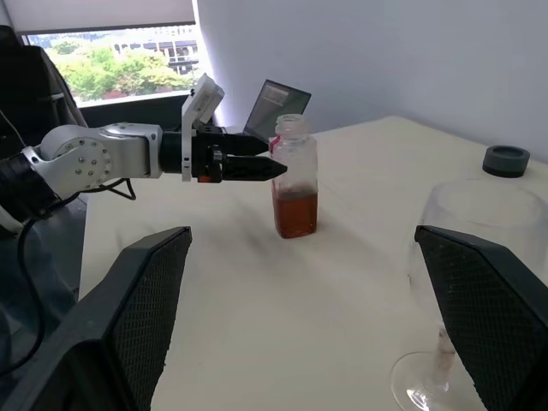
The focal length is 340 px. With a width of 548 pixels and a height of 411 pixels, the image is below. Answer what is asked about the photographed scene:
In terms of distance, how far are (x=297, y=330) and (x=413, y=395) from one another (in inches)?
4.29

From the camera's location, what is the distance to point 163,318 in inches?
3.03

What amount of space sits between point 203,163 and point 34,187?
16.5 cm

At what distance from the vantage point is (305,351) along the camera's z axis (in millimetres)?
297

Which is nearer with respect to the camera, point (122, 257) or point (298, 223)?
point (122, 257)

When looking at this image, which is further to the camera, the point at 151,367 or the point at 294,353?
the point at 294,353

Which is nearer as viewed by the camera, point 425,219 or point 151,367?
point 151,367

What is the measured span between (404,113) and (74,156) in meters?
0.778

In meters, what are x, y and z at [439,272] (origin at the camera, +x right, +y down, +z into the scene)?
(0.047, 0.019, 0.091)

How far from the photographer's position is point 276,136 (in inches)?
15.20

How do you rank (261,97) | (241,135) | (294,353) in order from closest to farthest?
(294,353), (241,135), (261,97)

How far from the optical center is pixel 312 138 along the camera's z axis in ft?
1.305

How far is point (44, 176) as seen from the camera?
321 millimetres

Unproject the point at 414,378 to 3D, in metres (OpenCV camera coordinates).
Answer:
(0.118, 0.141, 0.268)

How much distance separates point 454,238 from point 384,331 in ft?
0.839

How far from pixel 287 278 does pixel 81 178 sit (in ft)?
0.795

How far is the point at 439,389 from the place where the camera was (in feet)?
0.852

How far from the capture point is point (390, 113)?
898 mm

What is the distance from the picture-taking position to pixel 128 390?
0.200ft

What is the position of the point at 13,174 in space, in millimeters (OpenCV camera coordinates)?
(-240, -29, 312)

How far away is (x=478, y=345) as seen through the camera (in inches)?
2.90

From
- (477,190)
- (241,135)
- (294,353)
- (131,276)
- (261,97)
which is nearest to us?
(131,276)

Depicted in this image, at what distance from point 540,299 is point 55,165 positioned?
1.220ft
